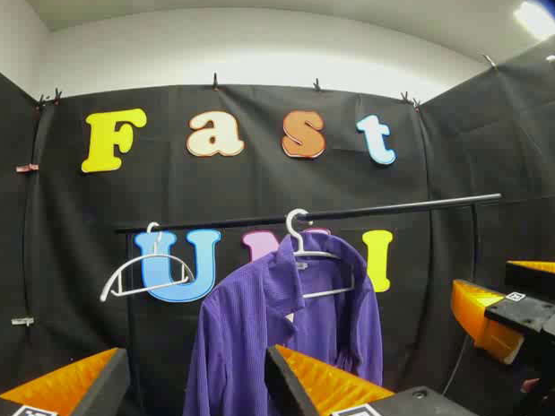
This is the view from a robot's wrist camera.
How far is it from the purple ribbed shirt near 273,339 over to pixel 421,269? Answer: 1.07 metres.
How far is it from pixel 114,249 over to pixel 421,273? Answer: 1.42 metres.
How far is it from pixel 314,271 over to pixel 409,260? Answer: 0.89 metres.
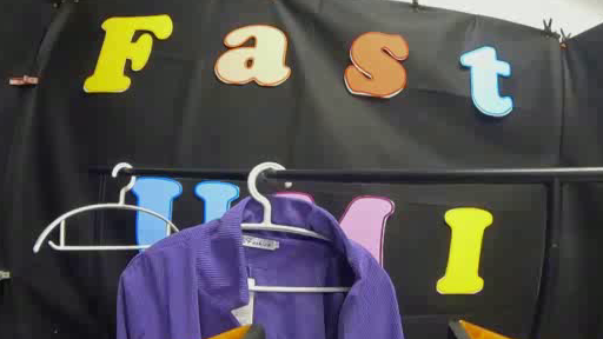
How far is it from the black rail near 423,174 over to pixel 257,145? Answer: 0.70 metres.
How far is it from pixel 346,93 over to pixel 504,326? Answer: 0.97 metres.
How far is it from pixel 515,194 over to pixel 246,61? Answer: 0.96 metres.
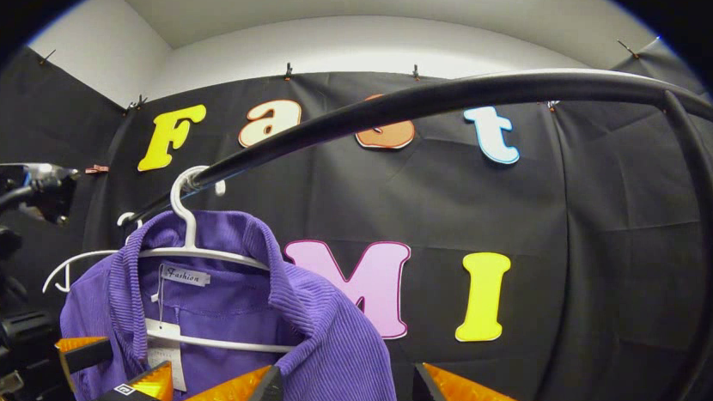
How far is it from pixel 502,131 over to the shirt near 310,362? Answer: 1.03 metres.
How far is it from pixel 301,379 over to pixel 327,49? Answer: 1.61 metres.
How far is it from pixel 177,185 over to pixel 247,124? Answer: 0.73 metres.
